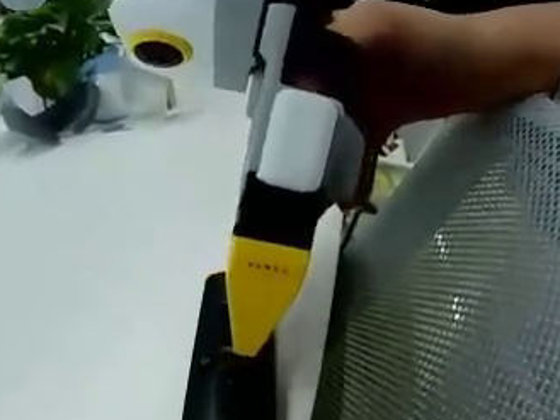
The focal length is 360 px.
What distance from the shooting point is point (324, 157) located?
12.1 centimetres

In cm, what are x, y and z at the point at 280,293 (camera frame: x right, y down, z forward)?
(0.0, 3.1, 13.1)

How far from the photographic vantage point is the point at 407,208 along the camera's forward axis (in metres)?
0.206

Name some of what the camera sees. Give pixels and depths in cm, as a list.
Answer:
- potted plant [46,45]: 49.6 cm

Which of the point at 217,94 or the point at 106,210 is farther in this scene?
the point at 217,94

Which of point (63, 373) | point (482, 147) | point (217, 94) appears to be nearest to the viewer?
point (63, 373)

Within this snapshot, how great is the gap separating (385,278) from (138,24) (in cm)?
17.4

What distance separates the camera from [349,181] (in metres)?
0.141

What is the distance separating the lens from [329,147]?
121 mm

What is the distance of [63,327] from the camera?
6.63 inches

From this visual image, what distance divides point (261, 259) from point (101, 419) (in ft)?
0.328

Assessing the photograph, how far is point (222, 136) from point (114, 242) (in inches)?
11.68

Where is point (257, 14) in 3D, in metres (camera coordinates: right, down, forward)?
(-0.005, -0.078, 0.127)

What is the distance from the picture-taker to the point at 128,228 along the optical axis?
26.9 cm

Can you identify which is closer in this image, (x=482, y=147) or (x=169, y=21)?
(x=169, y=21)

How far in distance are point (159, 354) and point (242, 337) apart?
57mm

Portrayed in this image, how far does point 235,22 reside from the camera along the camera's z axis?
13.3 cm

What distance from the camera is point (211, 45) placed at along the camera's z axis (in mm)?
147
